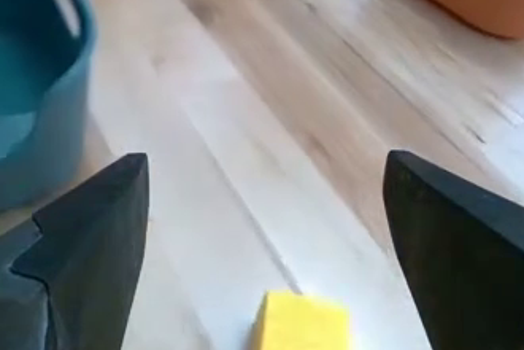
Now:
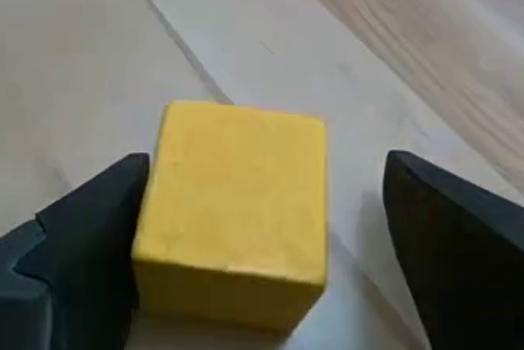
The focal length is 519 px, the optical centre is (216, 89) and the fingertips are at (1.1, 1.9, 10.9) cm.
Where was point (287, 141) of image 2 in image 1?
[329, 320]
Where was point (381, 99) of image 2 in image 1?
[380, 280]
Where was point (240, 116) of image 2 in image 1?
[305, 303]
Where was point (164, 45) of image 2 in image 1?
[248, 232]
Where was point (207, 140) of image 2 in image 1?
[289, 317]
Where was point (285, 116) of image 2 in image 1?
[327, 304]
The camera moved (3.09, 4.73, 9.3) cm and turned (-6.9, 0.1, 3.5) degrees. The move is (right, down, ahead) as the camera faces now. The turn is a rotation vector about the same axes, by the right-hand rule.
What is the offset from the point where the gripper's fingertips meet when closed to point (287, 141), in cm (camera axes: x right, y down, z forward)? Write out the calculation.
In image 1: (329, 320)
Lens distortion: small
Without the rotation = (329, 320) rotated by (6.9, -0.1, -3.5) degrees = (335, 242)
Disparity in y = 242 - 141 = 101 px
Pixels from centre = 242 - 89 = 153 px
Depth = (focal length * move down - pixels from centre * move ahead) / disparity = (519 * 4.73 - 153 * 9.3) / 101 = (2454.87 - 1422.9) / 101 = 1031.97 / 101 = 10.2 cm
Right of the camera = (x - centre x) * depth / focal length = (287 - 216) * 10.2 / 519 = 1.4 cm
Down from the camera = (y - centre y) * depth / focal length = (141 - 89) * 10.2 / 519 = 1.0 cm
Offset = (right, down, depth) - fingertips = (1.4, 1.0, 10.2) - (1.1, 1.9, 10.9) = (0.3, -0.9, -0.7) cm
Between the fingers? maybe
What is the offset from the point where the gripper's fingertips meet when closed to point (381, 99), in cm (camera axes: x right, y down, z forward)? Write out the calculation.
In image 1: (380, 280)
Lens distortion: small
Without the rotation = (380, 280) rotated by (6.9, -0.1, -3.5) degrees = (382, 202)
Disparity in y = 202 - 99 = 103 px
Pixels from centre = 202 - 89 = 113 px
Depth = (focal length * move down - pixels from centre * move ahead) / disparity = (519 * 4.73 - 113 * 9.3) / 103 = (2454.87 - 1050.9) / 103 = 1403.97 / 103 = 13.6 cm
Right of the camera = (x - centre x) * depth / focal length = (381 - 216) * 13.6 / 519 = 4.3 cm
Down from the camera = (y - centre y) * depth / focal length = (99 - 89) * 13.6 / 519 = 0.3 cm
Offset = (right, down, depth) - fingertips = (4.3, 0.3, 13.6) - (1.1, 1.9, 10.9) = (3.2, -1.6, 2.7) cm
Between the fingers? no
